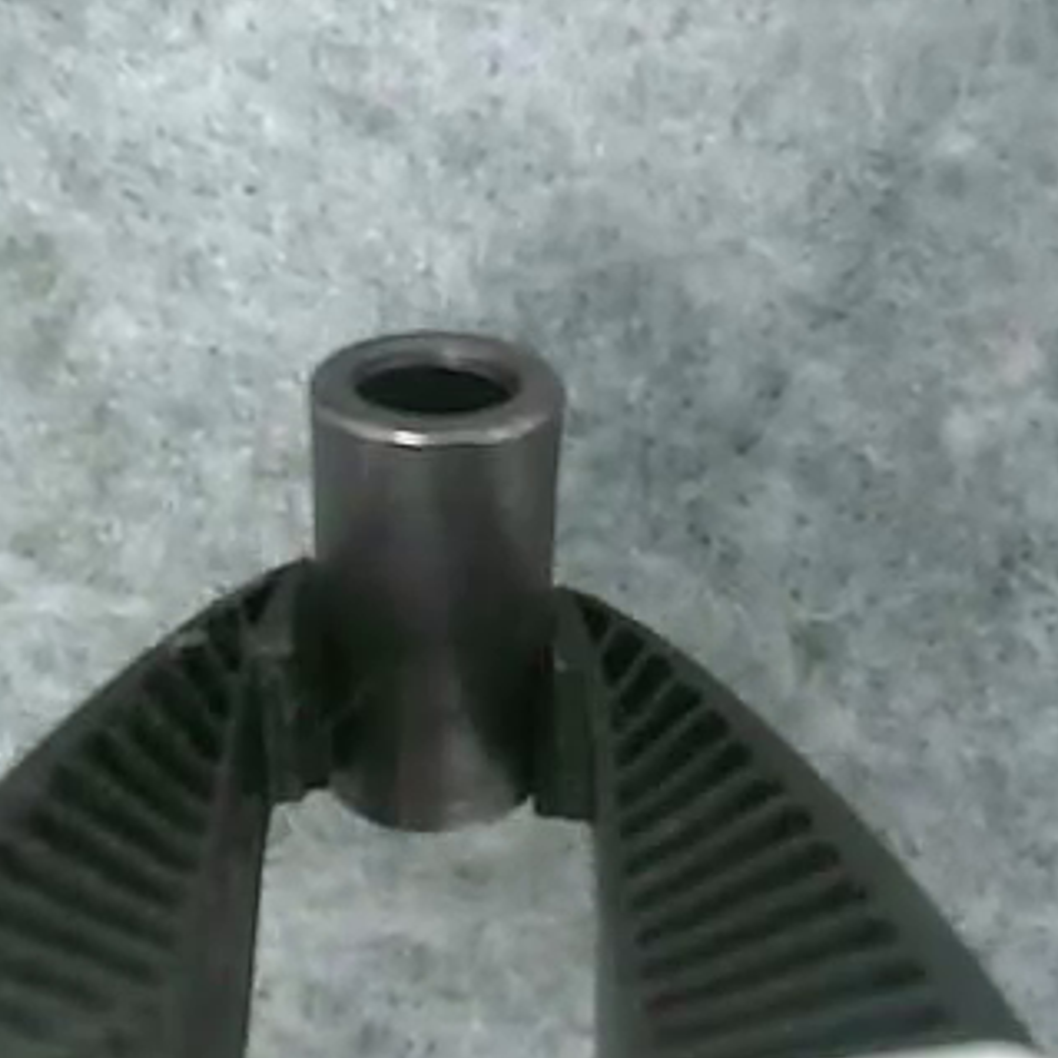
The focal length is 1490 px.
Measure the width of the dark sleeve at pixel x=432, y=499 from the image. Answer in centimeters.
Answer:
1.7
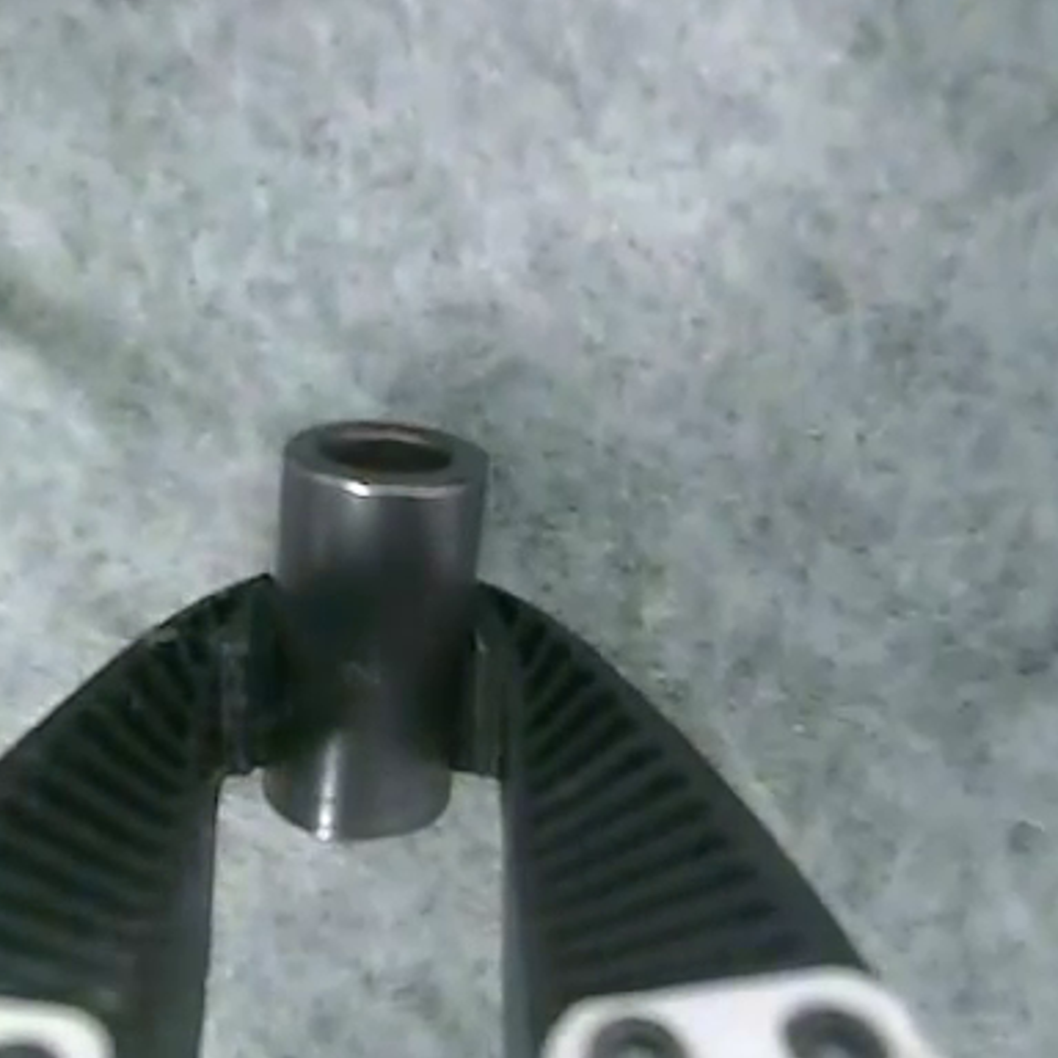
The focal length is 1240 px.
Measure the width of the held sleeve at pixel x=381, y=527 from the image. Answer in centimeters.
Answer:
1.7
